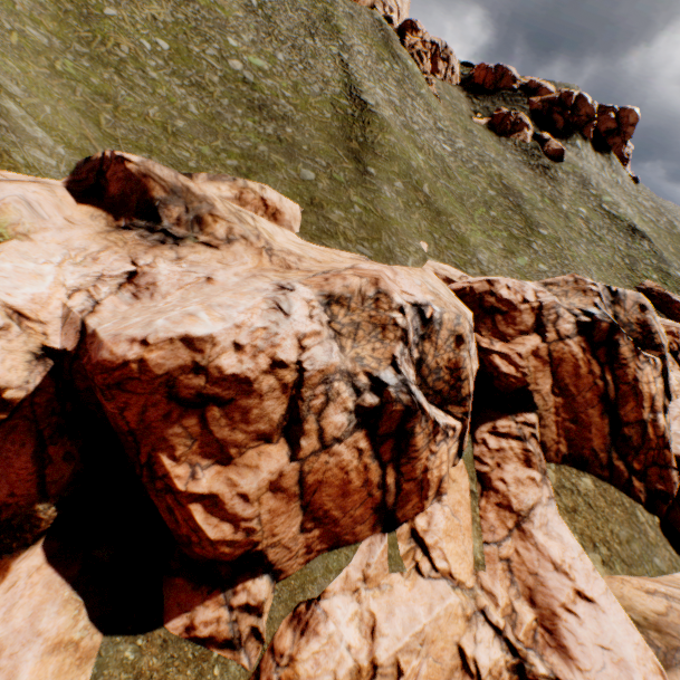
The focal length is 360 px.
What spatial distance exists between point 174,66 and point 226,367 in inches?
1141

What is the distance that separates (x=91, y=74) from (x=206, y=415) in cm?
2467

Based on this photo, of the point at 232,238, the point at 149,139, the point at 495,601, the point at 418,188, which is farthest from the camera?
the point at 418,188

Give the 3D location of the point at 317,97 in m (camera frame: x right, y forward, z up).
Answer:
(-2.13, 34.02, 22.73)

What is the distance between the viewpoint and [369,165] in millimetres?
31135

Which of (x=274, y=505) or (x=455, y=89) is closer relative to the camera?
(x=274, y=505)

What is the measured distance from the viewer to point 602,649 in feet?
40.8

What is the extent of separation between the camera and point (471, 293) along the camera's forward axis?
68.1ft

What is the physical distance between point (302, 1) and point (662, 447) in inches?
2189

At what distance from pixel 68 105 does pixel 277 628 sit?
2618 cm

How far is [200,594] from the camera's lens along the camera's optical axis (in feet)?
34.4

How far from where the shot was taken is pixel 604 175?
58362mm

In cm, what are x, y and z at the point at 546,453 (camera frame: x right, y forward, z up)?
(1131, 1951, -627)

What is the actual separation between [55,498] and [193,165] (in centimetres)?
2040

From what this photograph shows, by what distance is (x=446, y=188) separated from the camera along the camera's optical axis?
35.8 meters

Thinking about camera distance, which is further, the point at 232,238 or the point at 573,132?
the point at 573,132

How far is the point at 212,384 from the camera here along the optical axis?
9751 millimetres

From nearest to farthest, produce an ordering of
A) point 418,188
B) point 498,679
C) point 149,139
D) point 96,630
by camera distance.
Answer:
point 96,630, point 498,679, point 149,139, point 418,188

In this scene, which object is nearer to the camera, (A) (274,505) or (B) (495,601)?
(A) (274,505)

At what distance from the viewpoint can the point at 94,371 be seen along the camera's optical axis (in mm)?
8800

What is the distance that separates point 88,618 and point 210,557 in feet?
10.7

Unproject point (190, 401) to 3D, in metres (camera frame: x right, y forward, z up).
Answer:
(-4.09, 9.71, -1.69)

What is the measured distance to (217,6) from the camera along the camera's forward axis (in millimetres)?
33423
